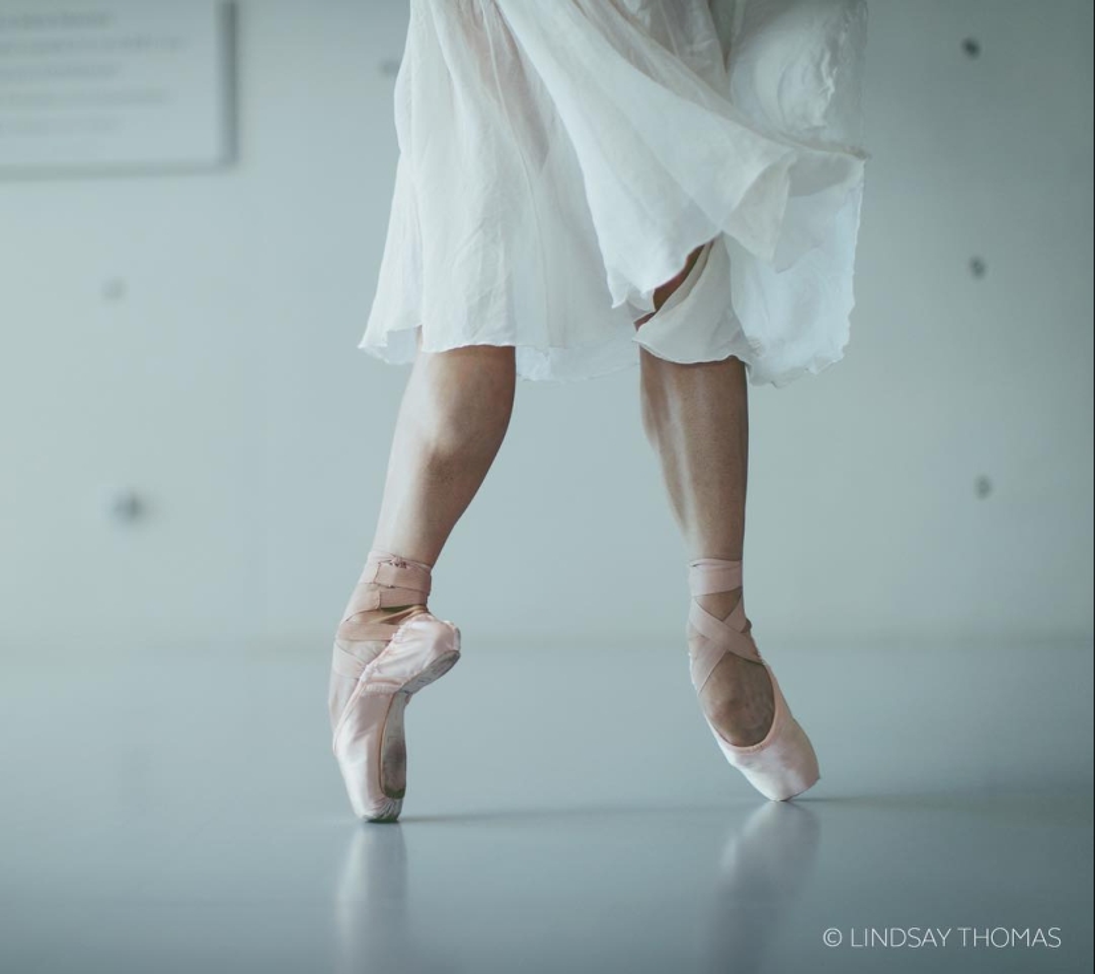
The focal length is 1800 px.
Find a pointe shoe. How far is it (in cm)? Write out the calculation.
Location: (384, 680)
Edge pixels: (365, 820), (400, 557)
Apparent size = √((400 - 365)² + (820 - 557)²) = 265 px
Actual size ≈ 28.0 cm
Depth = focal length · actual size / apparent size = 1800 · 28.0 / 265 = 190.2 cm
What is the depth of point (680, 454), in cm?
204.1
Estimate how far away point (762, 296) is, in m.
2.06
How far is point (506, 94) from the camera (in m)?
1.96
